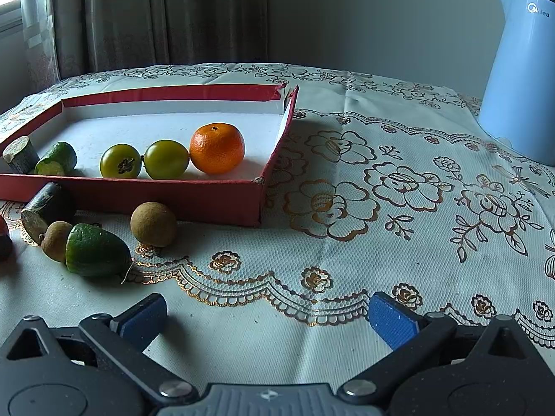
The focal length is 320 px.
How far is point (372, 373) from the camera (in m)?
0.06
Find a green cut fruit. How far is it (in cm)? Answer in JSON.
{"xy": [95, 253], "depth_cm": 15.6}
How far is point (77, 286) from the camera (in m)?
0.16
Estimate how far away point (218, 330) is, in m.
0.14
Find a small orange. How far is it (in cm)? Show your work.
Location: (216, 145)
Edge pixels: (189, 153), (243, 143)
Apparent size = √((243 - 189)² + (153 - 143)²) = 55 px
Physical size ≈ 4.2 cm
Distance = focal length · physical size / apparent size = 320 · 4.2 / 55 = 24.4 cm
